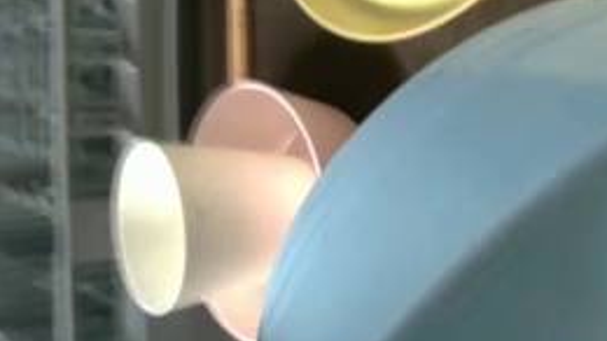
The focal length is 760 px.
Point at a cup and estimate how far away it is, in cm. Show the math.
Pixel: (206, 199)
Endpoints: (203, 297), (217, 149)
Size in pixels = sqrt((217 - 203)**2 + (297 - 149)**2) = 149 px
Actual size ~ 6.6 cm
Depth = focal length * actual size / size in pixels = 760 * 6.6 / 149 = 33.7 cm
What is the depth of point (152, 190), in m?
0.34
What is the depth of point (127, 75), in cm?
42.4
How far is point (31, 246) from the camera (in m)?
0.73
